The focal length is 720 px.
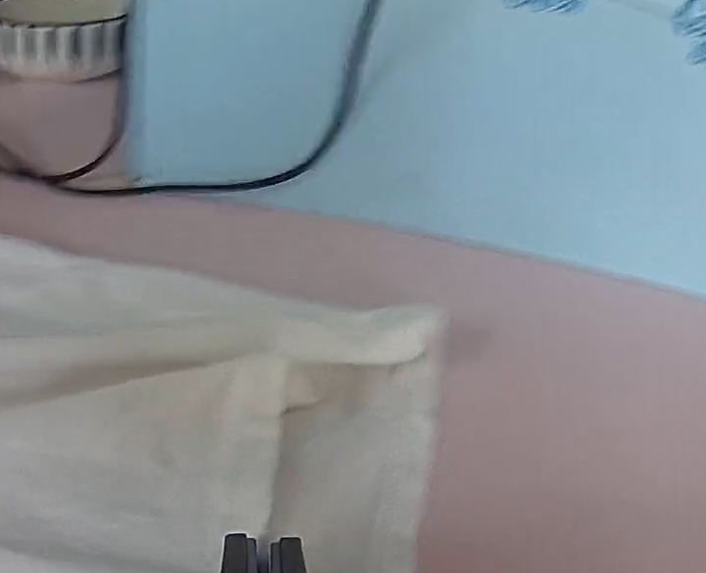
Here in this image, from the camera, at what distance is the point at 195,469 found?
21.5 cm

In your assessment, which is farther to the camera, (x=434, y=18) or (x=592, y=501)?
(x=434, y=18)

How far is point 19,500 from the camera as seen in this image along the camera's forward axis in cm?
19.0

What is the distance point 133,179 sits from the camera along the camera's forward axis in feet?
1.159

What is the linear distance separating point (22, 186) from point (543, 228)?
0.857 ft

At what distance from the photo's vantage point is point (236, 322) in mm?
267

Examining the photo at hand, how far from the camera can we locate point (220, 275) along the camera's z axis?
0.301 meters

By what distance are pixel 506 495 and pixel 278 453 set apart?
2.98 inches

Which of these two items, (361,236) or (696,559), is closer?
(696,559)

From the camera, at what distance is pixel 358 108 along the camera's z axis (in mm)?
331

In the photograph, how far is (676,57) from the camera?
0.302 metres

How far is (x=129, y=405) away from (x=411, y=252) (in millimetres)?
158

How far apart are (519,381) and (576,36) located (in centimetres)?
15.3

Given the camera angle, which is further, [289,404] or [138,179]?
[138,179]

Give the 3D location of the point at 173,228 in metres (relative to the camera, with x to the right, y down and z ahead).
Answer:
(-0.080, -0.027, 0.323)

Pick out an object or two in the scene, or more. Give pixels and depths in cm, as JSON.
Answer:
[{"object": "striped bowl", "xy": [55, 37], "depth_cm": 43.3}]

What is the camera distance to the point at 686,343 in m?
0.324

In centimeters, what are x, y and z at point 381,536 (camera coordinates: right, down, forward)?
(0.9, 7.3, 20.8)
